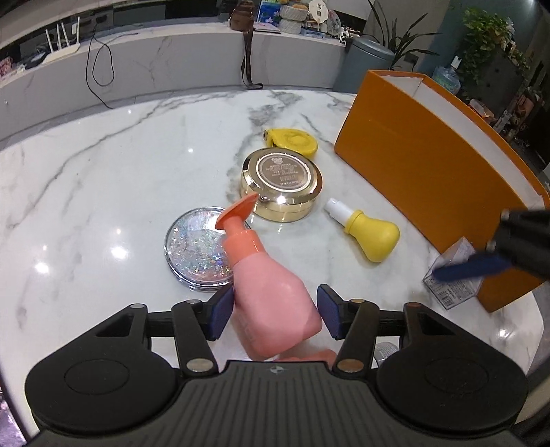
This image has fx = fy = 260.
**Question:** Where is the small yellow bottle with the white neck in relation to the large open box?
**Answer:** The small yellow bottle lies on the marble surface to the left of the large open box.

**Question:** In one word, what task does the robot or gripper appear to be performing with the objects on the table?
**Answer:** Grasping

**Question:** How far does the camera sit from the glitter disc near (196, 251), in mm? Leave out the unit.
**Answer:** 182

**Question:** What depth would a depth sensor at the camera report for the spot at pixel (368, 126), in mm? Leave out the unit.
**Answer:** 248

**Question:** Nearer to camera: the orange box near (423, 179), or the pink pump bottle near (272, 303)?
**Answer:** pink pump bottle

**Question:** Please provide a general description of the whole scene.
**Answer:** A black gripper is positioned over a white marble-patterned surface on which several small items are scattered, including a pink bottle, round discs or containers, and yellow objects. A large open orange-brown box stands on the right. Plants and assorted items are visible in the background.

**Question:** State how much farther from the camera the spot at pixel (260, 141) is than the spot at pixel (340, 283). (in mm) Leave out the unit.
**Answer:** 83

